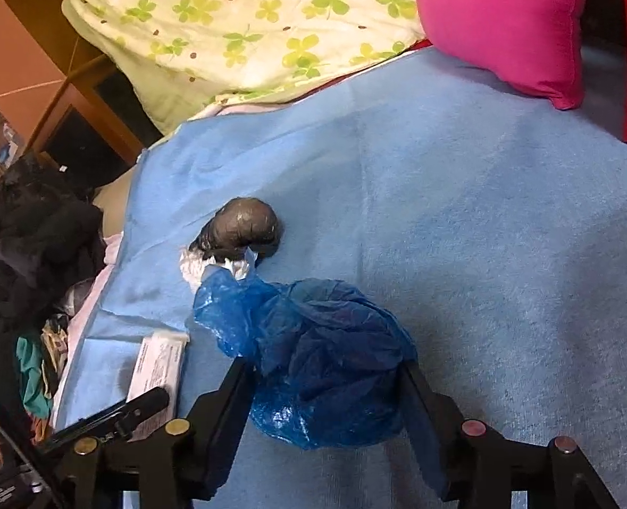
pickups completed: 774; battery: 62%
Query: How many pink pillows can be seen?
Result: There is one pink pillow.
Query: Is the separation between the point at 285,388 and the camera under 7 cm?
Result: No
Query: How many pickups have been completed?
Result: 774 pickups
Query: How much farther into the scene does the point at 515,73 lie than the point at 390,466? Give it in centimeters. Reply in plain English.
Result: Around 11.6 cm, I think.
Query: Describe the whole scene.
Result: A black gripper reaches in from the bottom and has a crumpled blue plastic bag between its jaws, over a surface covered in blue fabric. Behind the bag is a dark, rounded bundle with something white and crinkled beside it, and a pale box-like item lies to the left. A yellow cloth with a green leafy print and a bright pink pillow are at the top, while dark fabric is piled on the left.
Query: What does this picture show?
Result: A gripper is closed around a crumpled blue plastic bag above a blue cloth-covered surface, with a dark wrapped bundle and a pink pillow nearby.
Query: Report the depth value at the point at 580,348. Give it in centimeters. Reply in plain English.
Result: Maybe 11.9 cm.
